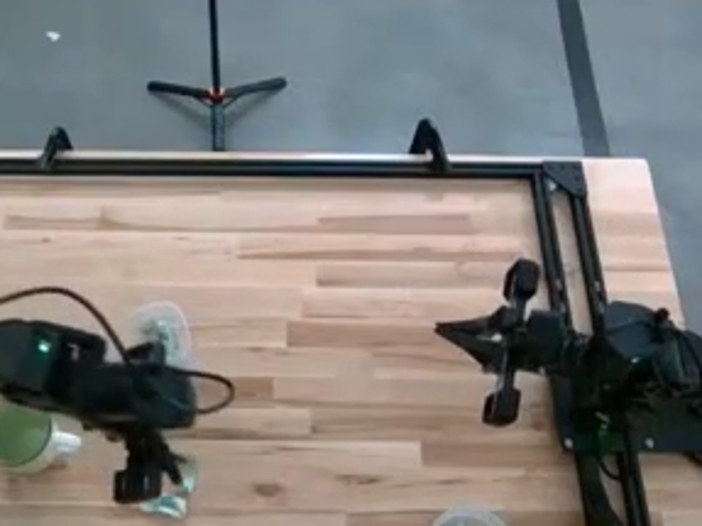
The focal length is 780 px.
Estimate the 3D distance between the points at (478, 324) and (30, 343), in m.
0.50
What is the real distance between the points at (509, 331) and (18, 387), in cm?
54.6
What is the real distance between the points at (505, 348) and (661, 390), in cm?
16.4
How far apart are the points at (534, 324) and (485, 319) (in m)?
0.07
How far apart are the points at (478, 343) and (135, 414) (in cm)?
40.2
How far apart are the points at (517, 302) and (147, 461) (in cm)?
45.7
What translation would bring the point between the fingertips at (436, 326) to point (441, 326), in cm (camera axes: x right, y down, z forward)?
0.4, 0.0, -0.6
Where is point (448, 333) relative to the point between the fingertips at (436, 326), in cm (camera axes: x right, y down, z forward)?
1.1, 0.8, -1.1
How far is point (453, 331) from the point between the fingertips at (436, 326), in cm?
2.1
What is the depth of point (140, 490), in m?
0.81
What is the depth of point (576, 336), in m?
0.87
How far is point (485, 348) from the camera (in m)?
0.88
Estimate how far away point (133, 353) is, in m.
0.90
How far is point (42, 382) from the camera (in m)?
0.72
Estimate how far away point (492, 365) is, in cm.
86.5
